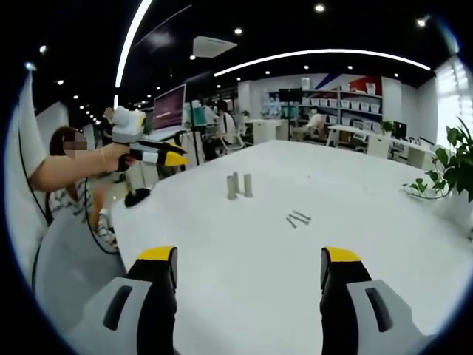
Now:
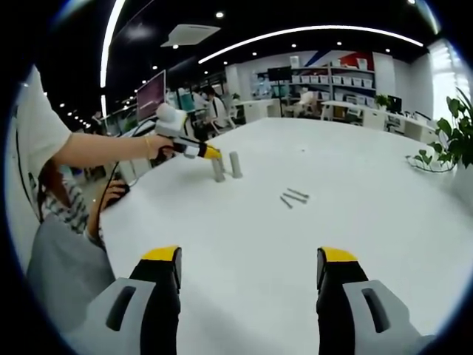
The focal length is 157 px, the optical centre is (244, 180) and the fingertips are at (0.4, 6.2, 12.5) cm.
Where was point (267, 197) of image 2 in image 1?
[274, 217]
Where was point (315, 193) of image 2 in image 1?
[317, 215]
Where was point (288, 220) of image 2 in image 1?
[292, 240]
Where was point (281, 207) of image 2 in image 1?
[286, 227]
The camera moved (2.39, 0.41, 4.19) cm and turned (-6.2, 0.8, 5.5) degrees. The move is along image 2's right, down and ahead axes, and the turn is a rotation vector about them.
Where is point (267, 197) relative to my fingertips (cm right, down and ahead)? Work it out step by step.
In image 1: (274, 217)
Lens distortion: small
With the camera's turn undone = (274, 217) rotated by (6.2, -0.8, -5.5) degrees = (274, 197)
Disparity in x = 274 - 267 = 7 px, too small to triangulate
Estimated depth ≈ 30.9 cm
Right of the camera ≈ 4.7 cm
Down from the camera ≈ 3.3 cm
From the fingertips = (right, down, depth) - fingertips = (4.7, 3.3, 30.9) - (0.4, 6.2, 12.5) = (4.3, -2.9, 18.4) cm
Between the fingers? no
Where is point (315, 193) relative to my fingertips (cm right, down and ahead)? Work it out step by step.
In image 1: (317, 215)
Lens distortion: small
With the camera's turn undone = (317, 215) rotated by (6.2, -0.8, -5.5) degrees = (315, 191)
Disparity in y = 191 - 193 = -2 px, too small to triangulate
Estimated depth ≈ 29.3 cm
Right of the camera ≈ 14.5 cm
Down from the camera ≈ 2.6 cm
From the fingertips = (right, down, depth) - fingertips = (14.5, 2.6, 29.3) - (0.4, 6.2, 12.5) = (14.1, -3.6, 16.8) cm
Between the fingers? no
